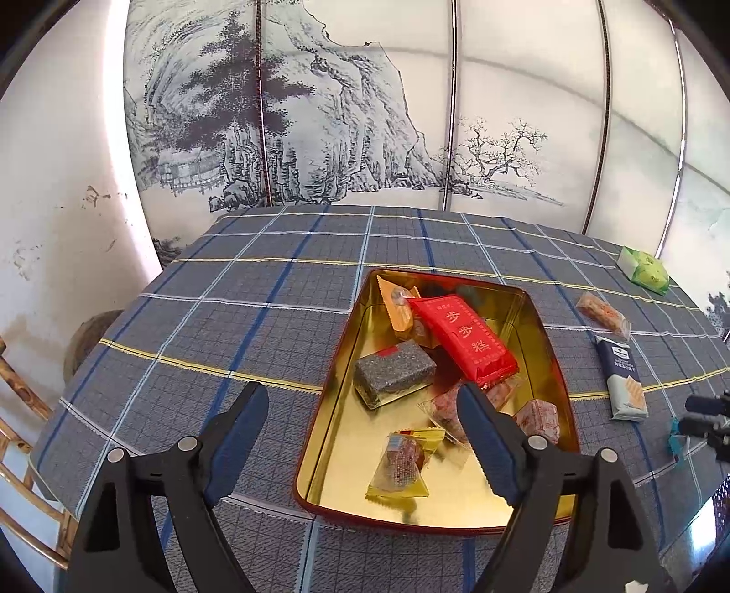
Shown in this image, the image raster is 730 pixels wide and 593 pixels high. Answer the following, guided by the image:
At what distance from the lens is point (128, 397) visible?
0.204 m

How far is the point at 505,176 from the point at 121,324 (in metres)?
0.915

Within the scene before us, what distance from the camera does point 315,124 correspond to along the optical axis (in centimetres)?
59.7

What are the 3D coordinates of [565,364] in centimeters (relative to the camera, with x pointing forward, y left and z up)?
(24.8, -22.4, -6.0)

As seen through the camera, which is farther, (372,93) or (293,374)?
(372,93)

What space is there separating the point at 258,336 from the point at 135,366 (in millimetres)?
158

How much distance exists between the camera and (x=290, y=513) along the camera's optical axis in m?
0.148

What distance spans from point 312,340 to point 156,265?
0.939 meters

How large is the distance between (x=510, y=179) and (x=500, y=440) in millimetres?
802

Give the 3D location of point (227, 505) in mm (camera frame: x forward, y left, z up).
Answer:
(146, 96, -137)

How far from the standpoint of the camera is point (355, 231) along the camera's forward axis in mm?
505

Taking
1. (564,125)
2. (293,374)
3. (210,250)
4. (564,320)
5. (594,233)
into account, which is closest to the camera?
(293,374)

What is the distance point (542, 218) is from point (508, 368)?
2.363 ft

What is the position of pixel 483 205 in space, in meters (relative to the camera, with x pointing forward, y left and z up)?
(0.714, -0.343, 0.302)

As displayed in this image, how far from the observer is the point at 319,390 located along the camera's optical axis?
233 millimetres

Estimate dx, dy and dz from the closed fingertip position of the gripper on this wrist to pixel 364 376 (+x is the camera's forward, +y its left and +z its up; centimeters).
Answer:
(8.1, -0.1, -1.6)

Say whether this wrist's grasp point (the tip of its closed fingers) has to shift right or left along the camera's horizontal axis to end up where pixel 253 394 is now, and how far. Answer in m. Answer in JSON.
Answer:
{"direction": "left", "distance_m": 0.042}

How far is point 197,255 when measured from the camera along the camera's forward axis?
1.455ft

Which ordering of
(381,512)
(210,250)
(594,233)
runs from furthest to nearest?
(594,233) > (210,250) > (381,512)

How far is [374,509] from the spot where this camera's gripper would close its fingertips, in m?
0.101

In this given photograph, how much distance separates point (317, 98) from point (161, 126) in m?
0.482

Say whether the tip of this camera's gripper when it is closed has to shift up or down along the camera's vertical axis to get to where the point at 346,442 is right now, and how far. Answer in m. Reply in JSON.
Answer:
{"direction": "down", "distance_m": 0.064}

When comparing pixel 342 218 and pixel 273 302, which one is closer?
pixel 273 302

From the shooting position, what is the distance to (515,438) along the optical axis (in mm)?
73

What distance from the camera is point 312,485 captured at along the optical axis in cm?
16.3

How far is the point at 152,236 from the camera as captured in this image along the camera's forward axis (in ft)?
2.516
